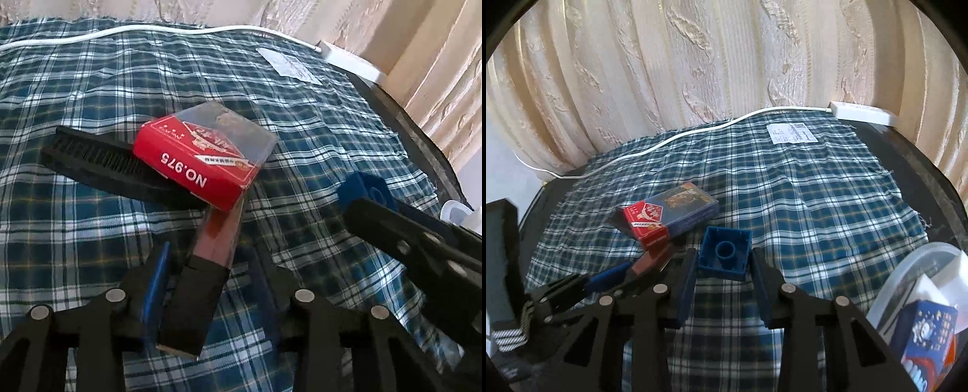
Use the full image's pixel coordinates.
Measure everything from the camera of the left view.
<question>What's the camera depth reading for the black comb at pixel (102, 162), in centimetres?</question>
<answer>Estimated at 12.6 cm.</answer>
<question>Find the depth of the plaid cloth at pixel (1, 227). Report lengths in centimetres.</question>
<answer>Around 9.2 cm.</answer>
<question>Range to the spot at (121, 222), in centimetres?</question>
<answer>Close to 12.6 cm.</answer>
<question>Say which is nearer to the lens: the spot at (289, 124) or the spot at (60, 210).</question>
<answer>The spot at (60, 210) is closest.</answer>
<question>Give the 3D distance separating the spot at (121, 222) and the spot at (289, 124). Report lengths in centimetres.</question>
<answer>The distance is about 17.3 cm.</answer>
<question>Work out how far the spot at (197, 337) is from the camera's viewpoint. Report lengths in centimetres.</question>
<answer>Maybe 9.4 cm.</answer>
<question>Which is the far one, the spot at (130, 293) or the spot at (58, 244)?</question>
<answer>That's the spot at (58, 244).</answer>
